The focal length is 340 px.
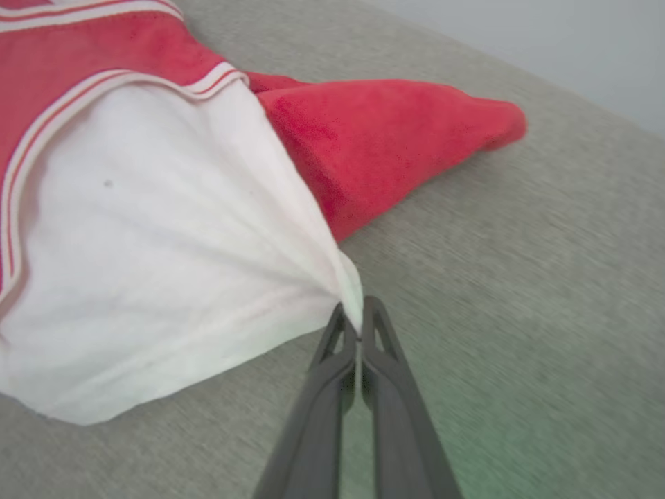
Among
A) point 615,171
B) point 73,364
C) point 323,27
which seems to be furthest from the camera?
point 323,27

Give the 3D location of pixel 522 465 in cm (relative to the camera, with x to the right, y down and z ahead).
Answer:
(7.0, 8.0, 12.2)

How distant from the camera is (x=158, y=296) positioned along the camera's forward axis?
0.405ft

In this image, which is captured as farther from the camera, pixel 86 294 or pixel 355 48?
pixel 355 48

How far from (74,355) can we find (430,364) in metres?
0.130

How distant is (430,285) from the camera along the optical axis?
147mm

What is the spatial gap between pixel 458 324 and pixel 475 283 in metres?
0.020

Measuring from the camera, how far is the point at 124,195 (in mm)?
128

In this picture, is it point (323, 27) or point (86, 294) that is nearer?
point (86, 294)

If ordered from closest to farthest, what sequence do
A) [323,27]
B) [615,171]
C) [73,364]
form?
[73,364] < [615,171] < [323,27]

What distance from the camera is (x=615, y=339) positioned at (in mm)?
135

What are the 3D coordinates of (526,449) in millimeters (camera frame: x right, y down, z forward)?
(73, 75, 124)

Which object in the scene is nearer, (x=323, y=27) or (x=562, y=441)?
(x=562, y=441)

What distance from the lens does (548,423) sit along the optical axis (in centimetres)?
12.6

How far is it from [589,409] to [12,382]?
0.212m

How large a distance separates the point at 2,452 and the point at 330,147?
0.185 m

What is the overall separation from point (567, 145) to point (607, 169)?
0.074ft

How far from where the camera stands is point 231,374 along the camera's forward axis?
0.140 m

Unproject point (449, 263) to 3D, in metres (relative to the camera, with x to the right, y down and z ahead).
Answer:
(0.051, 0.006, 0.150)

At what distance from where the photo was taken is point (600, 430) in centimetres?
12.4

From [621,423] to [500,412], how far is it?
48mm

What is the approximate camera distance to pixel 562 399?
5.06 inches

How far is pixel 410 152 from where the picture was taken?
14.1 cm
